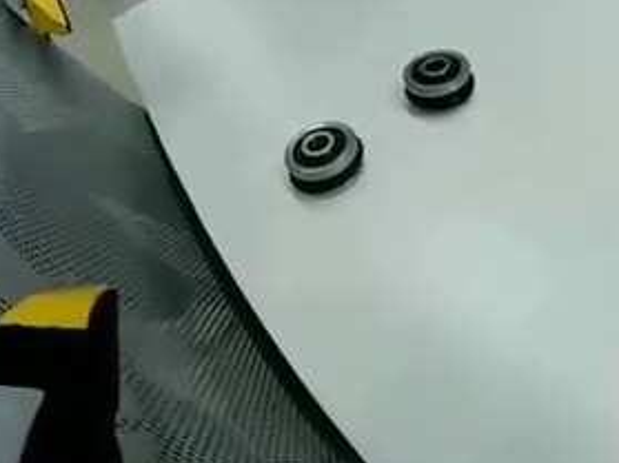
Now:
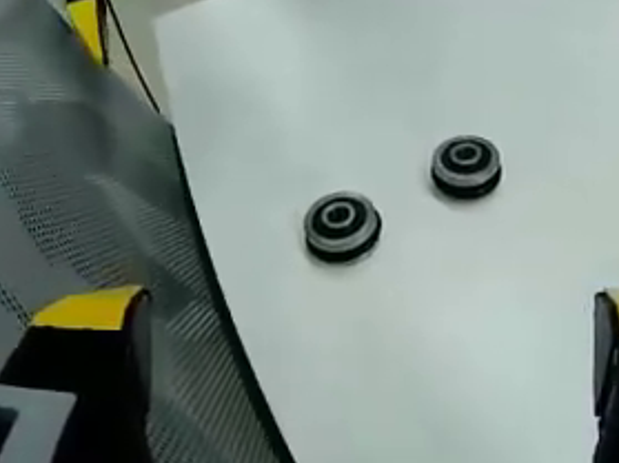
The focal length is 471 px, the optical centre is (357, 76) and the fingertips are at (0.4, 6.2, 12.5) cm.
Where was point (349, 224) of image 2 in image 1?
[329, 151]
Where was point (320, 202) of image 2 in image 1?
[299, 135]
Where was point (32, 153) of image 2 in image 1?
[0, 149]
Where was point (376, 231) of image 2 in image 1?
[358, 156]
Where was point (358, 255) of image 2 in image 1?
[342, 182]
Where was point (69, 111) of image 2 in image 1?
[35, 103]
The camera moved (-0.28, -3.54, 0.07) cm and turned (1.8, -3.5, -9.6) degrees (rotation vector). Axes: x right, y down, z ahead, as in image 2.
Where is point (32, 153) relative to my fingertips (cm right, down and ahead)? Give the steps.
In image 1: (0, 149)
Lens distortion: too large to triangulate
Estimated depth ≈ 21.3 cm
Right of the camera ≈ -18.0 cm
Down from the camera ≈ 4.3 cm
From the fingertips = (right, down, depth) − fingertips = (-18.0, 4.3, 21.3) − (0.4, 6.2, 12.5) = (-18.4, -1.9, 8.8) cm
Between the fingers? no
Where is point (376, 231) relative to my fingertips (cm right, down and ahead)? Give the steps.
In image 1: (358, 156)
Lens distortion: too large to triangulate
Estimated depth ≈ 25.0 cm
Right of the camera ≈ 1.0 cm
Down from the camera ≈ 8.6 cm
From the fingertips = (right, down, depth) − fingertips = (1.0, 8.6, 25.0) − (0.4, 6.2, 12.5) = (0.6, 2.4, 12.5) cm
Between the fingers? no
